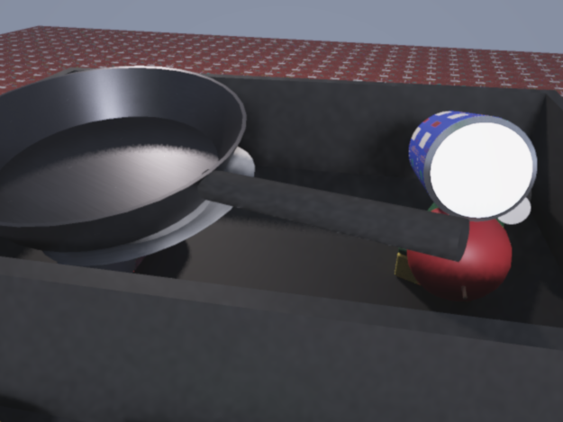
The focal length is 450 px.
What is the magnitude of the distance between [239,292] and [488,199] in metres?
0.166

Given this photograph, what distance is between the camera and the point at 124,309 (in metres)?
0.231

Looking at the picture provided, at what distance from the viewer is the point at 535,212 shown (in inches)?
19.40

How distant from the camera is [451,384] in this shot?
0.699ft

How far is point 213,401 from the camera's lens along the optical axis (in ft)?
0.842

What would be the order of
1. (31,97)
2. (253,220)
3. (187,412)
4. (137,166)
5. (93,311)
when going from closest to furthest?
1. (93,311)
2. (187,412)
3. (137,166)
4. (31,97)
5. (253,220)

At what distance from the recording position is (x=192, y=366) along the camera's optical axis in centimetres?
24.4

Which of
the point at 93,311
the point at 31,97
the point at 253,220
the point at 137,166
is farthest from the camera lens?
the point at 253,220

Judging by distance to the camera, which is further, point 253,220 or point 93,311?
point 253,220

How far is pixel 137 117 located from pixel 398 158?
1.031ft

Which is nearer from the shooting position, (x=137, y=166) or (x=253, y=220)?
(x=137, y=166)

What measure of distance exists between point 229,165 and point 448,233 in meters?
0.218

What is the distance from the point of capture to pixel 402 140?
556 mm

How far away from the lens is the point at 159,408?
10.64 inches

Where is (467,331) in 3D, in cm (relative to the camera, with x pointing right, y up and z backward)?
(8.2, -5.3, -20.0)

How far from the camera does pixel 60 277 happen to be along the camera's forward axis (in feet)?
0.766

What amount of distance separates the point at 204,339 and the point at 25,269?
10.2 centimetres

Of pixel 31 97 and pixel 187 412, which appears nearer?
pixel 187 412

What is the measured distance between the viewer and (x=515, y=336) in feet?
0.647

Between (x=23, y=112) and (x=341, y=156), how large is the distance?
355 mm

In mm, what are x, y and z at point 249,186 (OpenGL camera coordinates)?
(-20, 15, -284)

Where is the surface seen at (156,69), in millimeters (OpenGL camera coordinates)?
(-123, 139, -447)

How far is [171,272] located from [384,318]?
0.261 meters
